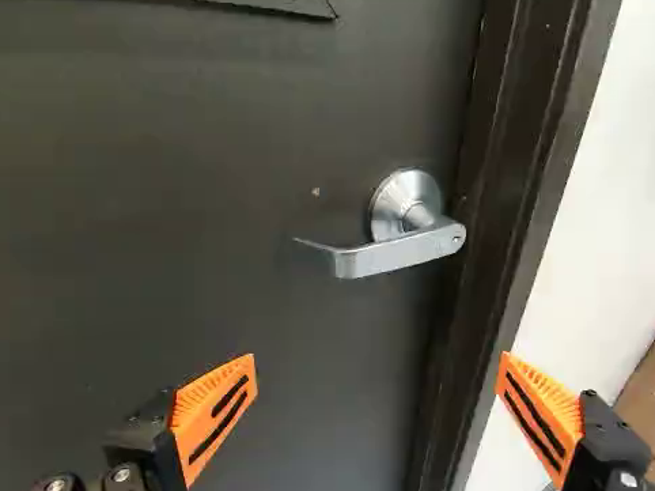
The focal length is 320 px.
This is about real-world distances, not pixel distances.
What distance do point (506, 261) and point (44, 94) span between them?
34.6cm

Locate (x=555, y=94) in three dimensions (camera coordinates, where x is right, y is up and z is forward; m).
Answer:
(0.174, 0.115, 0.241)

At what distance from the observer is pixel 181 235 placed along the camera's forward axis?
0.793 ft

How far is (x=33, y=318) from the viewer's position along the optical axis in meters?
0.218

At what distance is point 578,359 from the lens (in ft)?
1.620

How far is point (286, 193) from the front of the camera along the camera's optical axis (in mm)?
265

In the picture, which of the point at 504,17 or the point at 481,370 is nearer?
the point at 504,17

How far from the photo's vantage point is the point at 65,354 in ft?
0.761

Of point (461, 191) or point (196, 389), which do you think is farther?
point (461, 191)

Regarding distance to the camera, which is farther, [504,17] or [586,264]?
[586,264]

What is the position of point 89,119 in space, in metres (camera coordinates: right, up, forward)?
(-0.128, 0.067, 0.203)

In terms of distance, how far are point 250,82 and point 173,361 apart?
0.212 meters

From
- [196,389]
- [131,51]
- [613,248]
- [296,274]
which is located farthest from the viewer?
[613,248]

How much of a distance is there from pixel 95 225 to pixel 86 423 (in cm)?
15.2

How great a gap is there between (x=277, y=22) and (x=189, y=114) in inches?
3.15

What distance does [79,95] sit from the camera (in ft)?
0.653

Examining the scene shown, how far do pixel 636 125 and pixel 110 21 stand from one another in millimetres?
446

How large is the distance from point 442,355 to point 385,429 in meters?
0.150

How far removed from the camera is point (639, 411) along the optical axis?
0.729 m

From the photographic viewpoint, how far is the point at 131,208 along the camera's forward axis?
0.737 feet

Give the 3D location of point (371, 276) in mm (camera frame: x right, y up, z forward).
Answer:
(47, -33, 330)

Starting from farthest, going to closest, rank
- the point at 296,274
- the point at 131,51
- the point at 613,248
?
the point at 613,248
the point at 296,274
the point at 131,51

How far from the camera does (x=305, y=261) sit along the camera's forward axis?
0.291 meters
